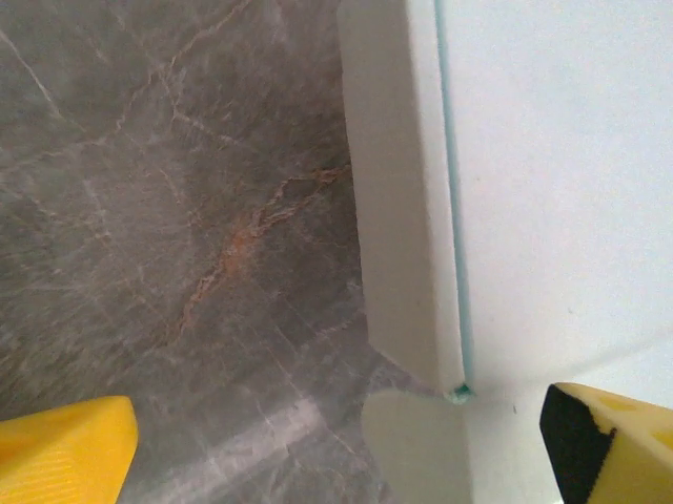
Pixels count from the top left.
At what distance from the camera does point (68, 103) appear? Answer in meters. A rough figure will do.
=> 0.10 meters
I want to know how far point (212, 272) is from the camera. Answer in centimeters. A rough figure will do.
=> 13 centimeters
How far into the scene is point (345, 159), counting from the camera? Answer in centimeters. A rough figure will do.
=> 16 centimeters
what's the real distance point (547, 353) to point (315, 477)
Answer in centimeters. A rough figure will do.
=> 10 centimeters
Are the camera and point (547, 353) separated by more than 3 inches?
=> Yes
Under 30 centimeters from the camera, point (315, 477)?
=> Yes
